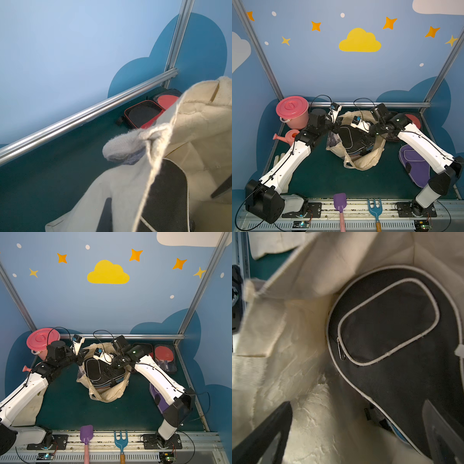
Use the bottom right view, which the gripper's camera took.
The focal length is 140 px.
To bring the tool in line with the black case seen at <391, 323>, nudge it right.
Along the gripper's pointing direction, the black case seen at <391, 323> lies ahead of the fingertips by 153 millimeters.
